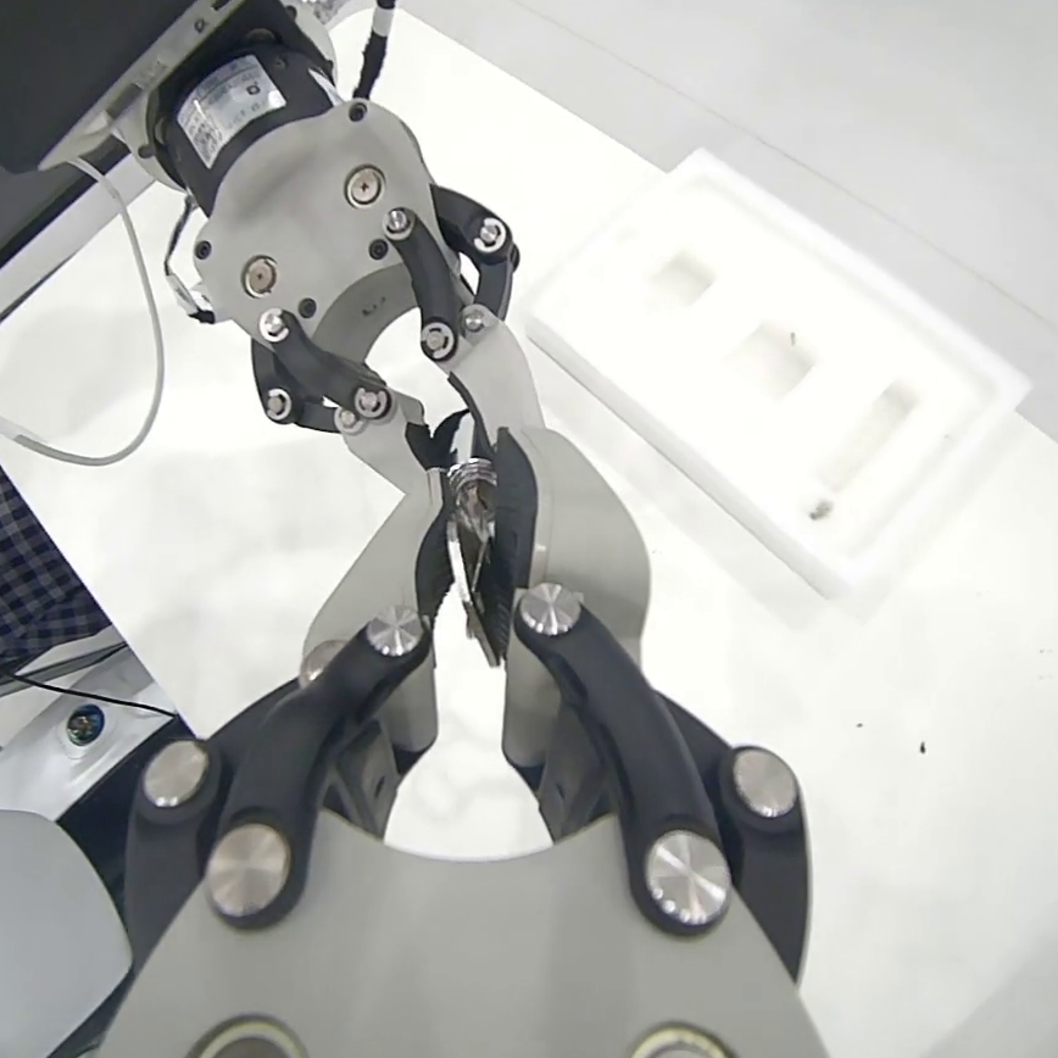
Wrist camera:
d(the white foam tray at pixel (655,365), the small printed label at pixel (234,100))	33.3 centimetres
the white foam tray overall length	31.3 centimetres
